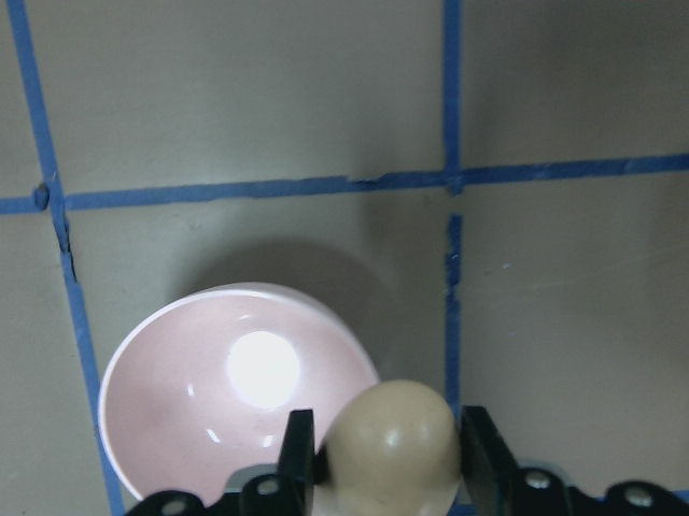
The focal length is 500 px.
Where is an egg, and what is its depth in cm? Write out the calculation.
Location: (391, 443)
Endpoints: (325, 448), (459, 448)
Apparent span = 459 − 325 = 134 px
True span ≈ 4.0 cm
Depth = focal length × true span ÷ apparent span = 500 × 4.0 ÷ 134 = 14.9 cm
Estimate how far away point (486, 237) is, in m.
0.309
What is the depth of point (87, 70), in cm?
28.1
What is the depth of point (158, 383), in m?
0.292
